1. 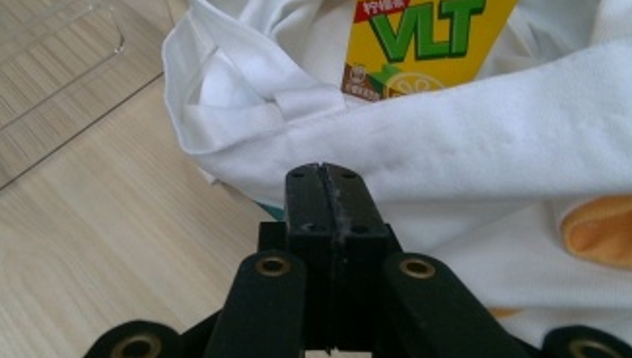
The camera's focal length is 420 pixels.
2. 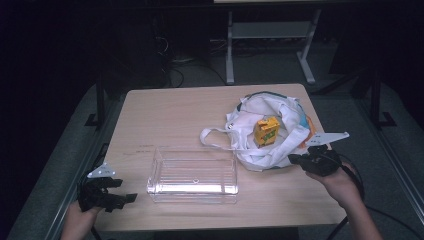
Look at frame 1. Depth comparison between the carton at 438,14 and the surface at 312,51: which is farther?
surface at 312,51
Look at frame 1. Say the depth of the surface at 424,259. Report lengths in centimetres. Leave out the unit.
7.5
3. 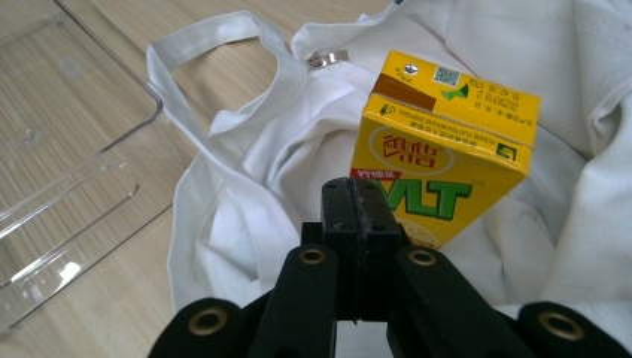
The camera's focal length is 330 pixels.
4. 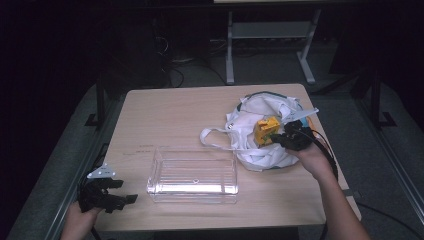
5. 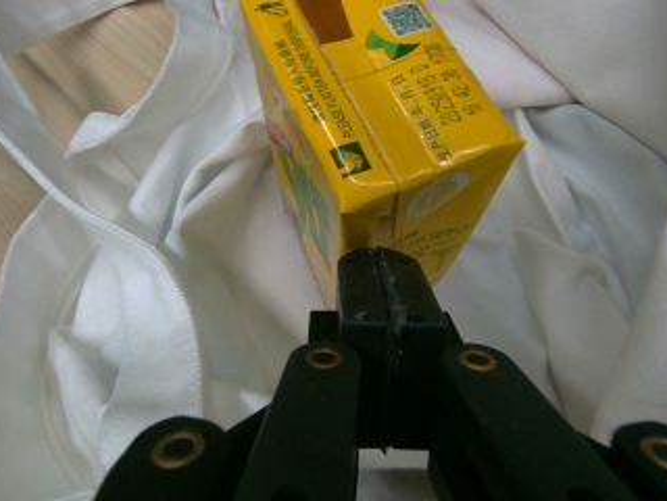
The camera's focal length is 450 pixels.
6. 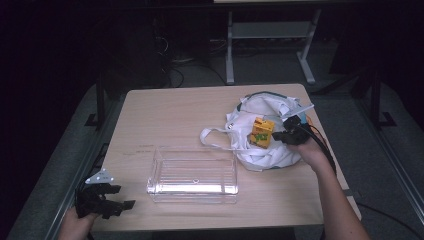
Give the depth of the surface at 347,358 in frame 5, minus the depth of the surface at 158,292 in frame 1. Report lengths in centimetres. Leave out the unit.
-12.5
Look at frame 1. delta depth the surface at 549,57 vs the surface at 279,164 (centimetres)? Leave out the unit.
10.2
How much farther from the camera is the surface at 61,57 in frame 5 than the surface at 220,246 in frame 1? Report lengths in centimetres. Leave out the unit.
3.7
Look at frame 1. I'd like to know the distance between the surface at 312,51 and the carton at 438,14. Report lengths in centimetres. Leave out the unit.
9.6
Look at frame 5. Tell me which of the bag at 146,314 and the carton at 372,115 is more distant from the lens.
bag
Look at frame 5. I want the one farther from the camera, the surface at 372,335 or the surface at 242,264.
surface at 242,264
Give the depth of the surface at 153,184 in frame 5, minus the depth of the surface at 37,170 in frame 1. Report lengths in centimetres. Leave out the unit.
-4.6
